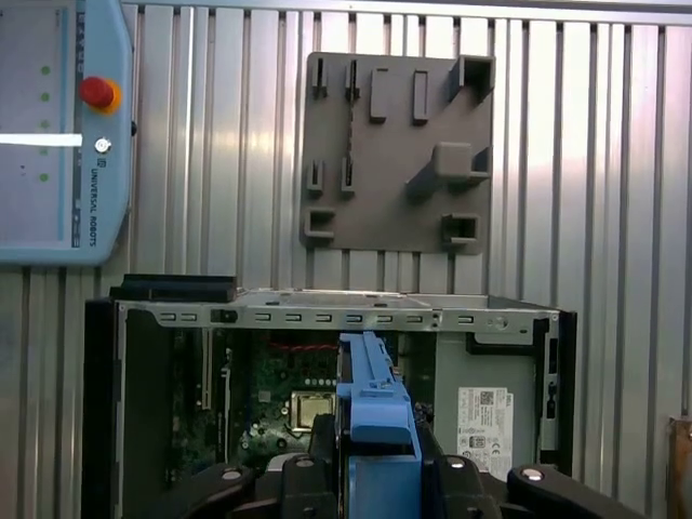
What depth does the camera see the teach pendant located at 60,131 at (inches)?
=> 17.2 in
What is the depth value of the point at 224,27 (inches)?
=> 18.8 in
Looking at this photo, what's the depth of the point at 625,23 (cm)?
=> 48.9 cm
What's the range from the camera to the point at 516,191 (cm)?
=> 48.5 cm
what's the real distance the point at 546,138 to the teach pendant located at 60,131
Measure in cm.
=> 52.7 cm
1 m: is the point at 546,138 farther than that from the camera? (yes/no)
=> no
